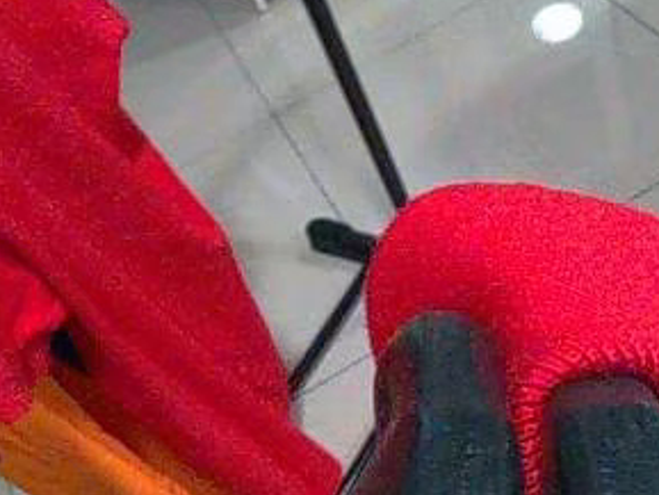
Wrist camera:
Query: Can you tell me which is farther away, point (176, 452) or point (596, 461)?
Result: point (176, 452)
Query: In this picture, how far from the camera is point (340, 201) in mm? Just the number.
Result: 1158
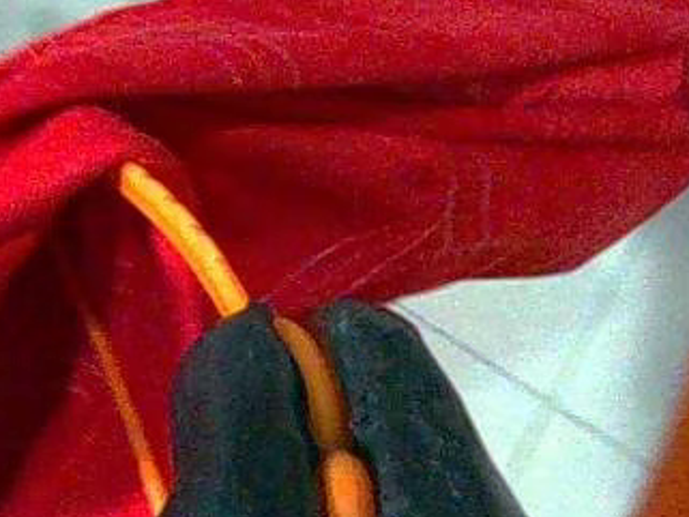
Query: Can you tell me which is farther away, point (400, 453) or point (578, 378)?
Result: point (578, 378)
Query: In this picture, how far from the camera is point (453, 462) in mm? Just the number.
Result: 67
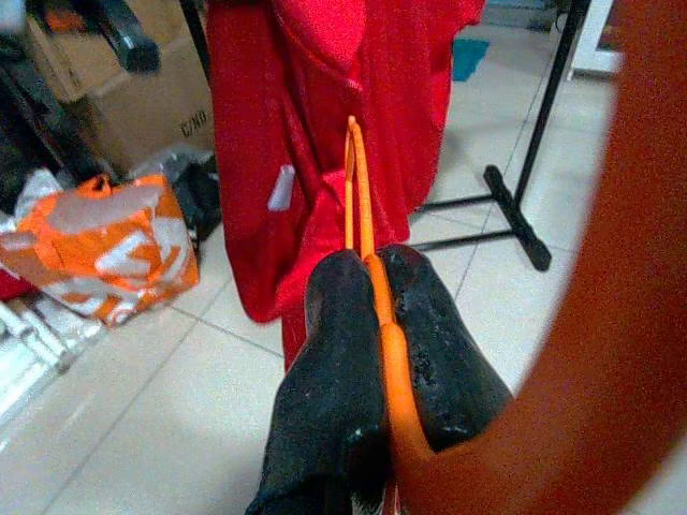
Query: Can you tell me which is farther away, point (556, 321) or point (62, 176)?
Result: point (62, 176)
Query: In this picture, how far from the camera is point (18, 326) in mm? Just the number.
Result: 996
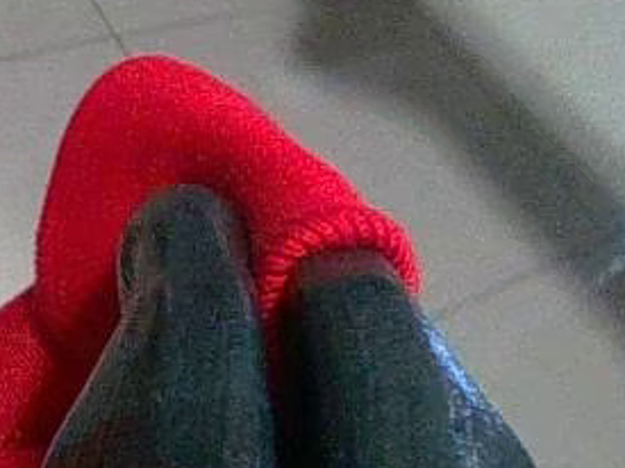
Query: Can you tell me which is farther away, point (5, 326) or point (180, 226)?
Result: point (5, 326)
Query: In this picture, how far from the camera is point (619, 276) in mm? Just the number.
Result: 1224
